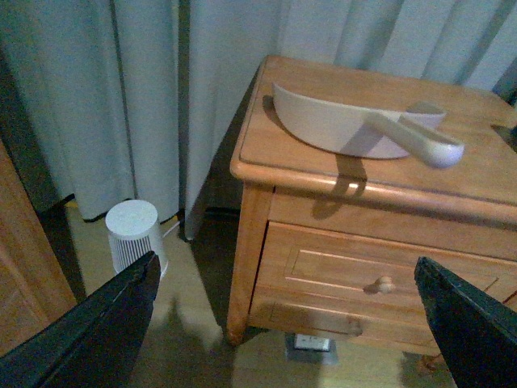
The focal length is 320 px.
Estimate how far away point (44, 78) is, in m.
0.620
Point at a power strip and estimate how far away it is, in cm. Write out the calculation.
Pixel: (311, 343)
Opposite edges: (294, 341), (329, 345)
Span in the image = √((329 - 294)² + (345 - 341)²) = 35 px
Physical span ≈ 7.8 cm
Distance from the camera = focal length · physical span / span in the image = 320 · 7.8 / 35 = 71.3 cm
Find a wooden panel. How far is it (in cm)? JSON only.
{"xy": [25, 284], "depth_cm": 39.3}
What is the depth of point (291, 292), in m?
0.509
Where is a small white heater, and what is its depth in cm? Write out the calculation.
Pixel: (136, 236)
Opposite edges: (110, 245), (162, 236)
Span in the image = √((162 - 110)² + (245 - 236)²) = 53 px
Physical span ≈ 11.0 cm
Distance from the camera = focal length · physical span / span in the image = 320 · 11.0 / 53 = 66.4 cm
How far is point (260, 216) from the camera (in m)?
0.406
